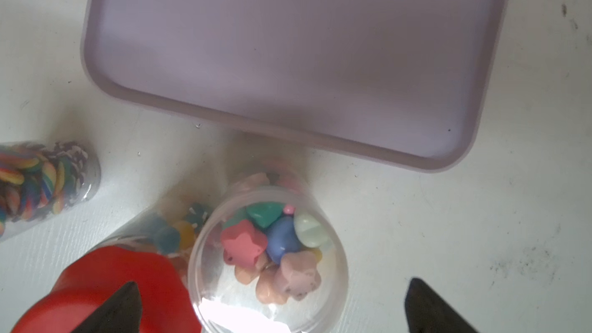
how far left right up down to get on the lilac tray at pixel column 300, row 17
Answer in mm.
Right by 24 millimetres, then up by 69 millimetres
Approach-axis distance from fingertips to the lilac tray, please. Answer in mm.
172 millimetres
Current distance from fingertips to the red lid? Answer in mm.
69 millimetres
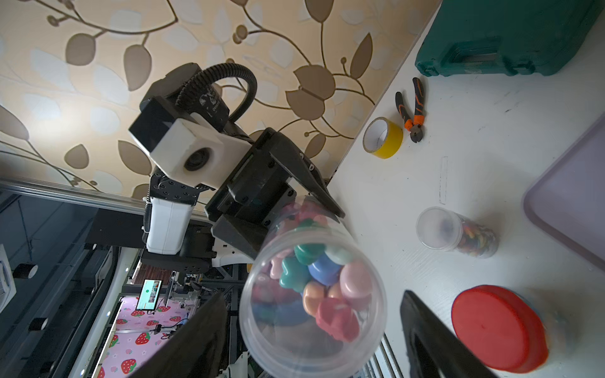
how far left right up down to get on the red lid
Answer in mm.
Right by 181 millimetres, then down by 117 millimetres
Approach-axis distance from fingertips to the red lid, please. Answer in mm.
62 millimetres
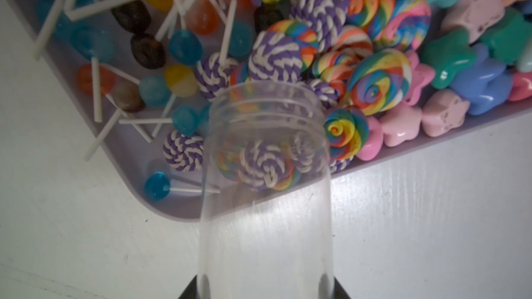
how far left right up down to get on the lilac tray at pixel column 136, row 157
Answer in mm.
Left by 78 millimetres, then up by 42 millimetres
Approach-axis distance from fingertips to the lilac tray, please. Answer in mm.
50 millimetres
